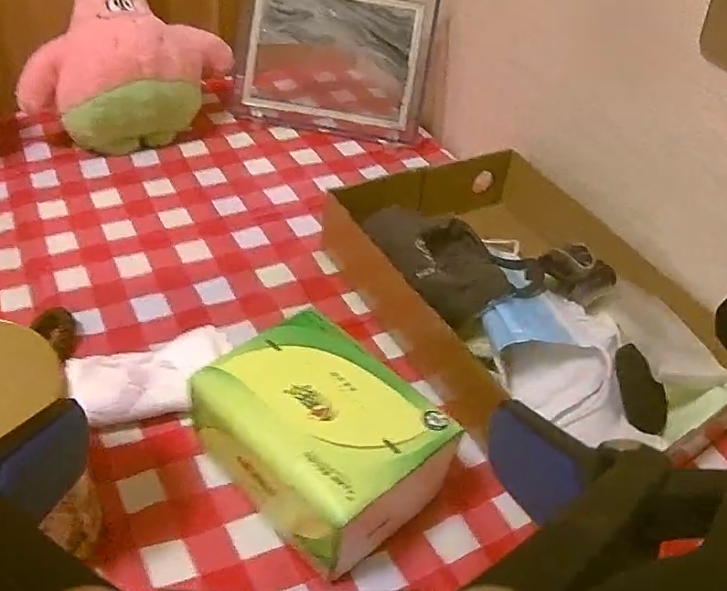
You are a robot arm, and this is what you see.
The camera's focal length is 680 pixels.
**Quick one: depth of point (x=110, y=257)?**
about 562mm

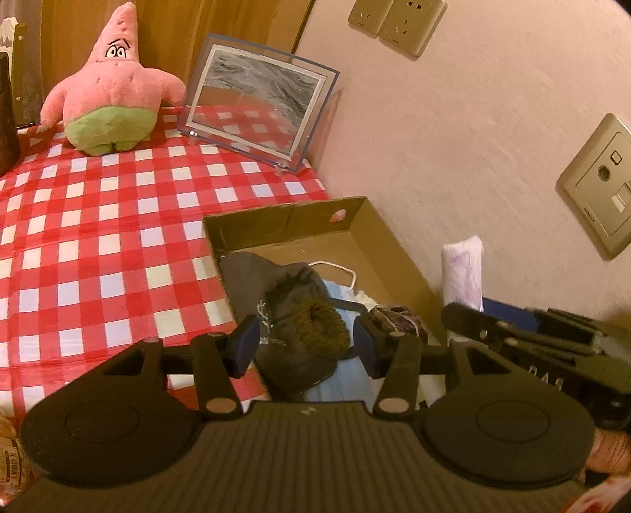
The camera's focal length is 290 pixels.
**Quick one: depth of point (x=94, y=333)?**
about 221mm

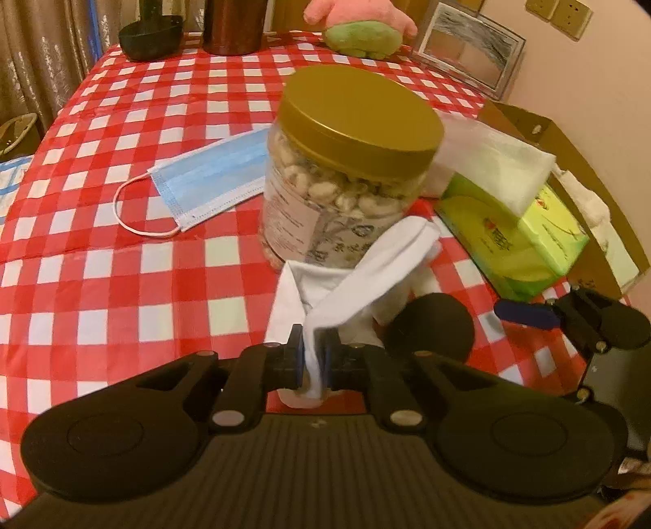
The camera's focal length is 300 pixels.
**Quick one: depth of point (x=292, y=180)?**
about 156mm

